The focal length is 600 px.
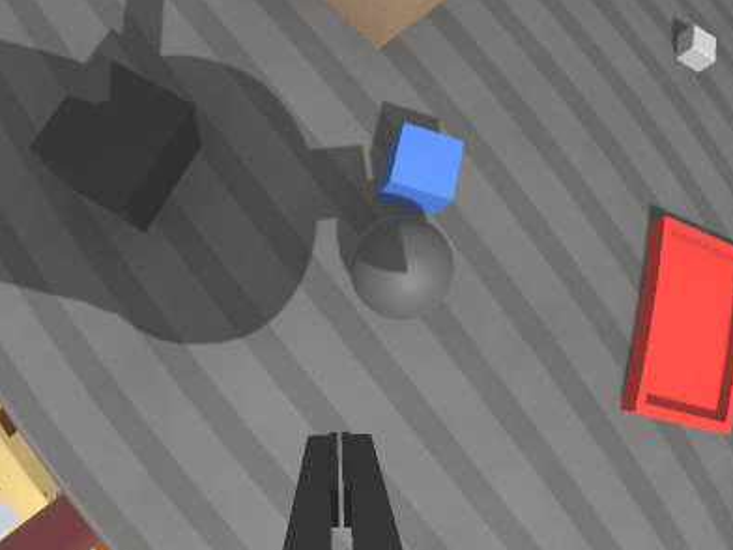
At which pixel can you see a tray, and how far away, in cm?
(690, 328), 27.4 cm

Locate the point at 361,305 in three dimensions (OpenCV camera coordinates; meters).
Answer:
(-0.002, 0.013, 0.245)

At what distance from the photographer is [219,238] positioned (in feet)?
0.78

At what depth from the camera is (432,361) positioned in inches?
9.75

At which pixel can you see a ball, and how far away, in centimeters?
(401,266), 21.0 centimeters

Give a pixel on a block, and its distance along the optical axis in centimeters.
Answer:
(419,169), 23.0 centimeters

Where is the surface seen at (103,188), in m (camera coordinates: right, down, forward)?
(-0.088, -0.029, 0.188)

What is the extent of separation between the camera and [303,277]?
9.51 inches

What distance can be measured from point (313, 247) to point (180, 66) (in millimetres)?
99

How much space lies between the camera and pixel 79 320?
0.725ft

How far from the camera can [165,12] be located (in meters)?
0.24

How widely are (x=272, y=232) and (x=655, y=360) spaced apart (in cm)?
18.9

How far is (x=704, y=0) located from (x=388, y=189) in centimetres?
26.1

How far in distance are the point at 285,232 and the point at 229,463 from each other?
0.10 meters

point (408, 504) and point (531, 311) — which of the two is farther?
point (531, 311)

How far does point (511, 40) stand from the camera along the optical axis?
10.93 inches

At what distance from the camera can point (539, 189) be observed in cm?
26.9

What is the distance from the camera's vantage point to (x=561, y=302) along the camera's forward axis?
26.4 cm
